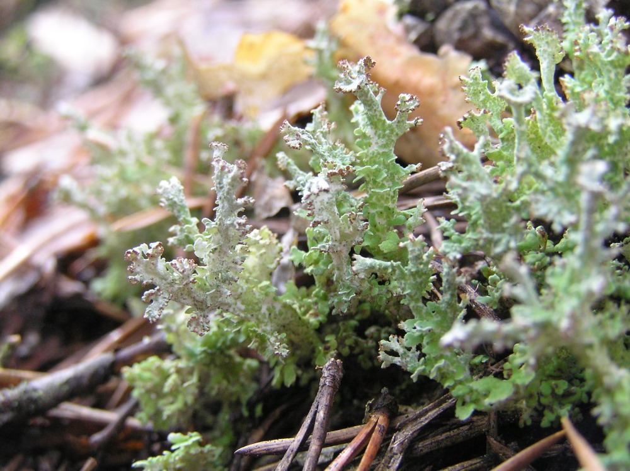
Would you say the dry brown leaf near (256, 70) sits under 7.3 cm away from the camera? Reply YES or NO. NO.
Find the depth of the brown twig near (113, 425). 11.6 cm.
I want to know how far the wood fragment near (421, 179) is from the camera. 10.9 cm.
